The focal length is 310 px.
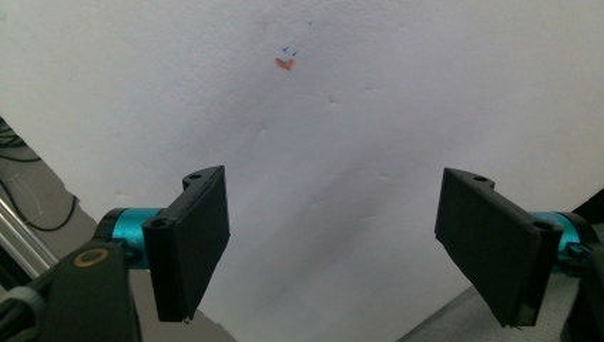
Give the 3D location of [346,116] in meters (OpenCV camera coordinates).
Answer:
(0.022, -0.027, 0.152)

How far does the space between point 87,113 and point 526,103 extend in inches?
8.57

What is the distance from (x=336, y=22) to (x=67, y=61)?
0.14 m

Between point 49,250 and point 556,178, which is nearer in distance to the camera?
point 556,178

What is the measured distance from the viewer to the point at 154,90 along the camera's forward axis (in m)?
0.16

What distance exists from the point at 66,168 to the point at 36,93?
0.137 ft

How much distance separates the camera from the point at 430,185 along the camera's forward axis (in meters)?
0.15

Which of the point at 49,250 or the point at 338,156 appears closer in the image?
the point at 338,156

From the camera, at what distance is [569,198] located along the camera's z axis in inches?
5.78

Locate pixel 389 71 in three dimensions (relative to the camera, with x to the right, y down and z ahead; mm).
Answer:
(42, -47, 147)

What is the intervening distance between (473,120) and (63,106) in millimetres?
208

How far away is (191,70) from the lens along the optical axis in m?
0.15

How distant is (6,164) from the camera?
712 millimetres

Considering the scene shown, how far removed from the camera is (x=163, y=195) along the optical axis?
0.16m

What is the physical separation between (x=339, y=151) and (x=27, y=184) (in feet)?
2.83

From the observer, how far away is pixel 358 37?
146mm

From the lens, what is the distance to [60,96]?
0.16 metres

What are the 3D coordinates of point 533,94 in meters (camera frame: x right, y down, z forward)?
(0.107, -0.036, 0.142)

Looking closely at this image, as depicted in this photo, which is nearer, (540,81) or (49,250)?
(540,81)

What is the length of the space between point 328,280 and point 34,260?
87.0cm

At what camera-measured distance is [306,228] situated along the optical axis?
6.33 inches
